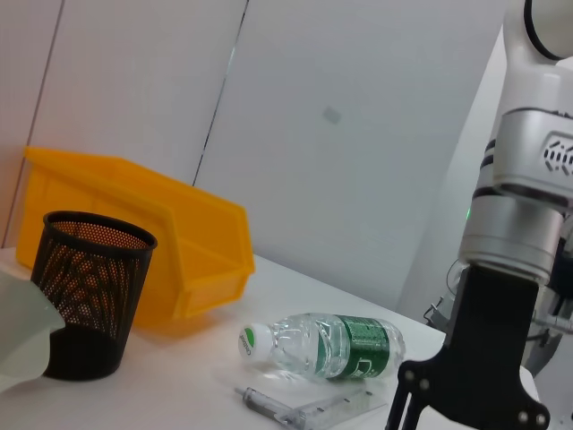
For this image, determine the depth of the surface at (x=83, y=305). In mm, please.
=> ~384 millimeters
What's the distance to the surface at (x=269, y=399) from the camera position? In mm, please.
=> ~435 millimeters
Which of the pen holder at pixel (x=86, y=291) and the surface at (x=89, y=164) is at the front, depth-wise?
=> The pen holder at pixel (x=86, y=291)
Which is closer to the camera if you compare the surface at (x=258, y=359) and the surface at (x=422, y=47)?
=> The surface at (x=258, y=359)
